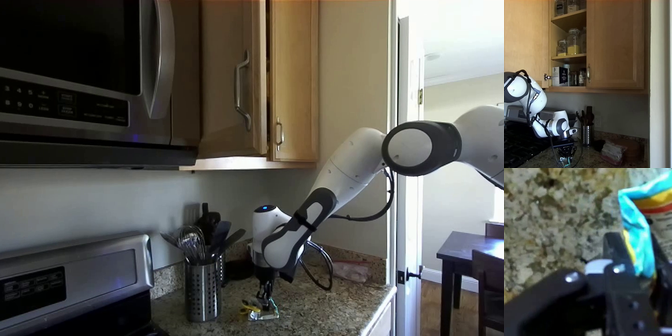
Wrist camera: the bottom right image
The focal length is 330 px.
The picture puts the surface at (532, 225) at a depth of 181 mm.
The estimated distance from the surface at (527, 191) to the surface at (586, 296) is 76 mm.
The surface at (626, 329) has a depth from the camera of 89 mm.
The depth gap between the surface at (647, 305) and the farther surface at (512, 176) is 69 mm.
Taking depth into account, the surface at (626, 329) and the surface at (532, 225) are 106 mm apart.
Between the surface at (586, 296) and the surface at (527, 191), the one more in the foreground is the surface at (586, 296).
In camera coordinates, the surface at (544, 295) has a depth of 110 mm.
